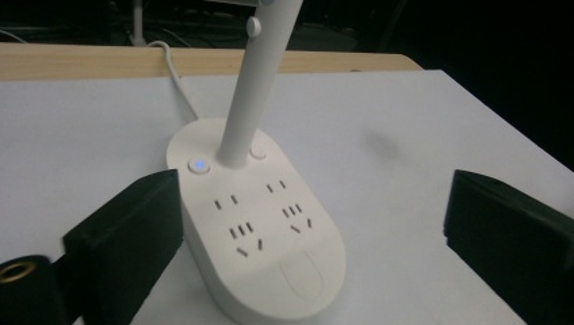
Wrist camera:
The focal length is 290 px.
Guess how far the post at column 253, row 88 is from the lens. Report lengths in centimetres. 18.1 cm.
Guess how far the blue-lit button at column 198, row 165 is from the lens. Report lengths in centimetres. 22.0 cm.
Guess how far point column 127, row 161 is from the lens. Report lengths in centimetres. 23.9 cm.
Guess how far point column 504, row 153 is from the lens. Report lengths in centimetres. 48.7 cm.
Guess how far point column 501, row 169 is from the lens. Report lengths in centimetres. 44.5 cm.
Guess how far point column 69, row 145 is from the lens. Report lengths in centimetres. 23.0 cm.
Can you tell me which is farther away, point column 209, row 146 or point column 394, row 96? Point column 394, row 96.
